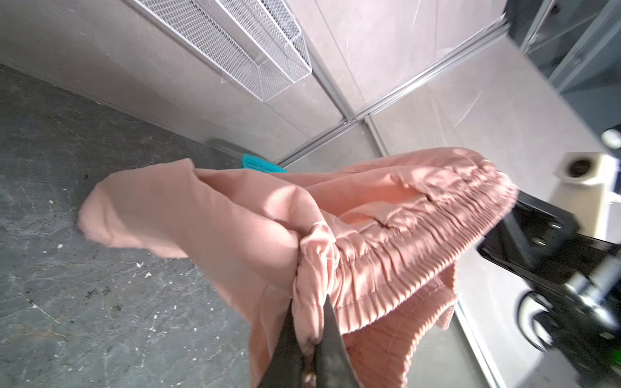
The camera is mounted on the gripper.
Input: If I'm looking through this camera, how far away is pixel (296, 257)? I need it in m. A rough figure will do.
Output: 0.10 m
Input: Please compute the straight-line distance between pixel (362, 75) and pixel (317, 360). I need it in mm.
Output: 724 mm
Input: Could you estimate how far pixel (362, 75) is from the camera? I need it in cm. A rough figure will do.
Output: 67 cm
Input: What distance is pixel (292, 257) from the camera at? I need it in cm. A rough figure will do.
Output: 10 cm
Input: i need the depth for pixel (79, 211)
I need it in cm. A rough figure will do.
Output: 36 cm
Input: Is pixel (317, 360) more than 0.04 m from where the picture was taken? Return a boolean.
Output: True
